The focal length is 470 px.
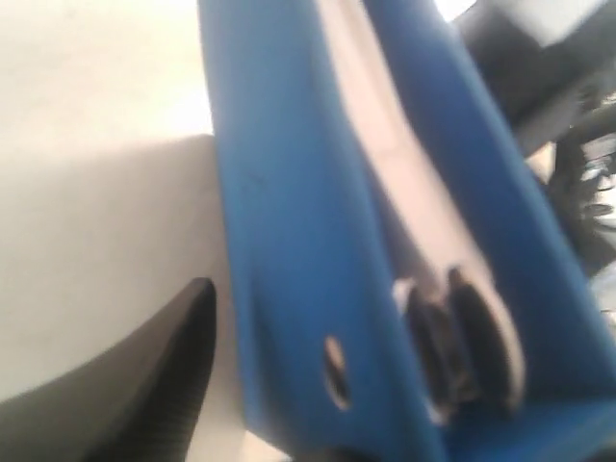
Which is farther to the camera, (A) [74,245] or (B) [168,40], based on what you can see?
(B) [168,40]

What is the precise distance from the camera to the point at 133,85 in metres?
0.232

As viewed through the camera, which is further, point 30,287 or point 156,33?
point 156,33

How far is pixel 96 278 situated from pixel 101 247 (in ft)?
0.042

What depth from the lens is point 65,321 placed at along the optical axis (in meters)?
0.171

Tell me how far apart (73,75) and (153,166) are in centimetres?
5.1

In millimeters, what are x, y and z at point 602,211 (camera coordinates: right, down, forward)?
(796, 5, 1288)

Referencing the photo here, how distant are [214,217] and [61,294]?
8.0 cm

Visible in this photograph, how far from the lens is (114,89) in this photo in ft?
0.732

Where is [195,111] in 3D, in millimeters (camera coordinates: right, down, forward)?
(-59, -53, 255)

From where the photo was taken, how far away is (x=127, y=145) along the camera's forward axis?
0.217m

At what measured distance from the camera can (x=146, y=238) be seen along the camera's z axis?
206mm

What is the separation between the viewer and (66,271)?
17.8cm

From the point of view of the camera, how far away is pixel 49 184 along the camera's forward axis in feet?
0.609

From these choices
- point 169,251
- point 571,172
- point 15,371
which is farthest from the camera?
point 571,172

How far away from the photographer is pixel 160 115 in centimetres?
23.7

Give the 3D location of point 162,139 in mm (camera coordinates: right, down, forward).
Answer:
(-70, -34, 232)

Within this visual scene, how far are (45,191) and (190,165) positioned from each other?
0.230 ft

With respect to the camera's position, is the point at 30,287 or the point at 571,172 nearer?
the point at 30,287

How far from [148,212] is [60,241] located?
4.0 centimetres

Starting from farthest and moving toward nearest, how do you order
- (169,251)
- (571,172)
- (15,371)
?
(571,172) > (169,251) > (15,371)

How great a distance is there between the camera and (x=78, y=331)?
0.568ft

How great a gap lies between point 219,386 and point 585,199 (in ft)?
4.333
